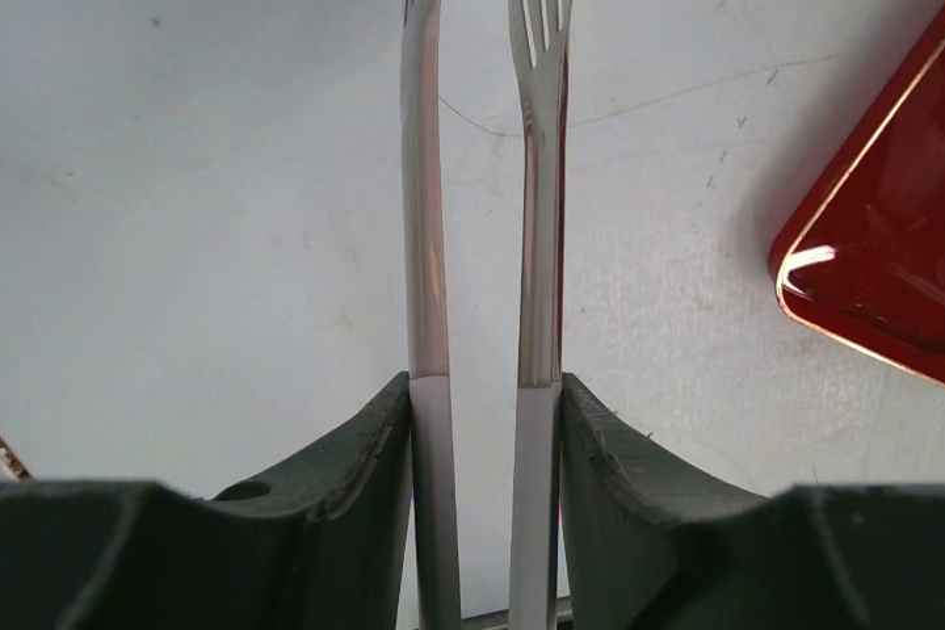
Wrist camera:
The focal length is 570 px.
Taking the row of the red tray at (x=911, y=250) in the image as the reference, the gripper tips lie below it.
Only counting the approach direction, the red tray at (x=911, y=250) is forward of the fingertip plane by 11.7 centimeters.
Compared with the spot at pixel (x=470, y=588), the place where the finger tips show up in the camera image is higher.
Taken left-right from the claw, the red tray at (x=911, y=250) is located 20.7 centimeters right.
